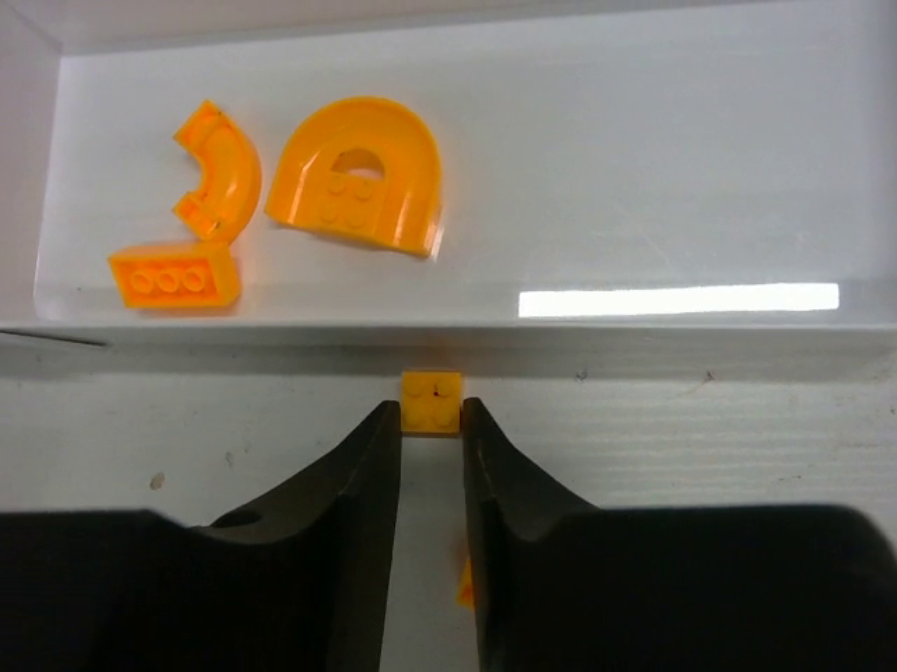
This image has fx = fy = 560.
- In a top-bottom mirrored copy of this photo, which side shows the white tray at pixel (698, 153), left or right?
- Right
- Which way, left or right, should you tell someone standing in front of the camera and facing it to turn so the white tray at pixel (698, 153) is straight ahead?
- Left
